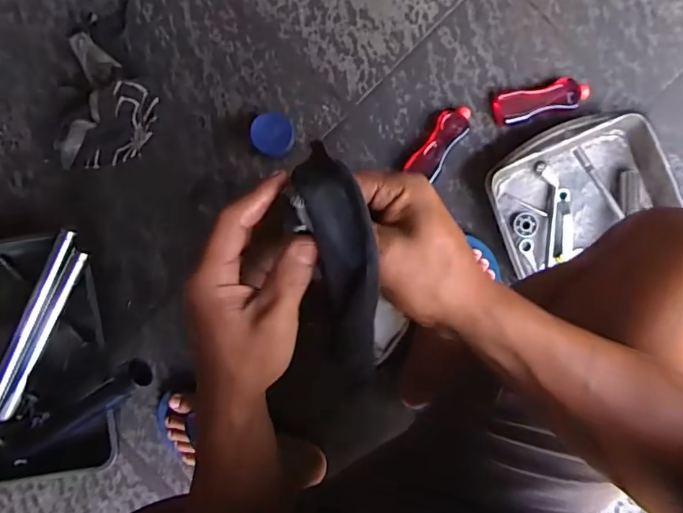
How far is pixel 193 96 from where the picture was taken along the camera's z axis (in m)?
0.76

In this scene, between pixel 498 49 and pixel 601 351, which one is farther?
pixel 498 49

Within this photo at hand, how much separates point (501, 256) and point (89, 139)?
62.5 cm

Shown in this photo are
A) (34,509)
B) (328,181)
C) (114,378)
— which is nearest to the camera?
(328,181)

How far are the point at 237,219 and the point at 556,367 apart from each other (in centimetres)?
21.3

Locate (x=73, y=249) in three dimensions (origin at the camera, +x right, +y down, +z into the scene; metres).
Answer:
(-0.376, -0.010, 0.711)

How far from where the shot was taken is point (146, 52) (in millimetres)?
753

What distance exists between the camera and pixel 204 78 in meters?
0.76

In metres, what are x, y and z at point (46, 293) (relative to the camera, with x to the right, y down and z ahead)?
(-0.424, 0.053, 0.729)

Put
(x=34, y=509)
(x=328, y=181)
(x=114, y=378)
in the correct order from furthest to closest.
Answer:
(x=34, y=509)
(x=114, y=378)
(x=328, y=181)

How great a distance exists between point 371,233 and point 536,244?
20.92 inches

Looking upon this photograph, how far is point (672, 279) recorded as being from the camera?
34.4 centimetres

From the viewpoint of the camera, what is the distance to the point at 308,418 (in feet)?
2.54

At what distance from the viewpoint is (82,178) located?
75.4 cm

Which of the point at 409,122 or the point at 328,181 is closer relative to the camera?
the point at 328,181

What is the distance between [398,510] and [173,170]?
55.6 centimetres

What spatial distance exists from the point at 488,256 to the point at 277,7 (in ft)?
1.57

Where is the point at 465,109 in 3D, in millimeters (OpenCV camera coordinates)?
(178, -210, 726)

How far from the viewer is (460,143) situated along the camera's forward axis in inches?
29.34

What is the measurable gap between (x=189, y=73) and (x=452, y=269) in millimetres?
617

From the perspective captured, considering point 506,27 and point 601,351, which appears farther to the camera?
point 506,27

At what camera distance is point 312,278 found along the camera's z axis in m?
0.31

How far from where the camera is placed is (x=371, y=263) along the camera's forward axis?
28.4 cm
